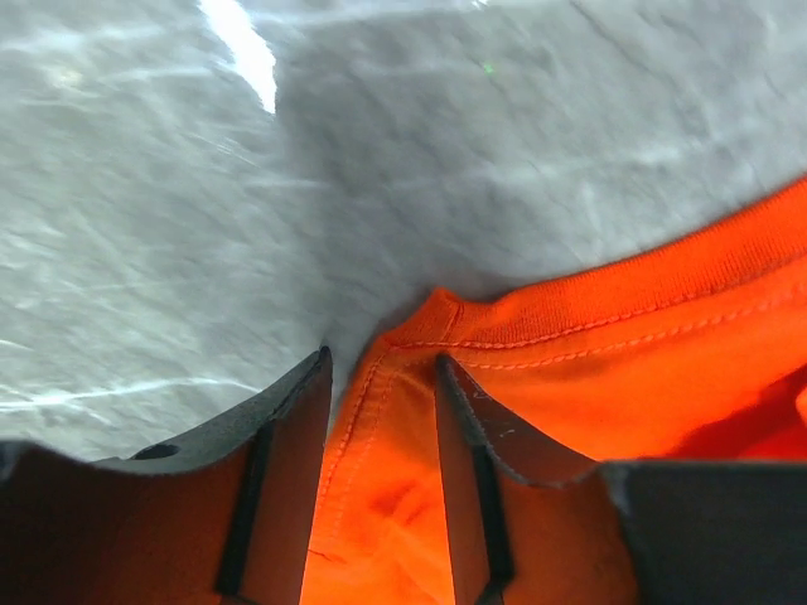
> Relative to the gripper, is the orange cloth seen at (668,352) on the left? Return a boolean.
False
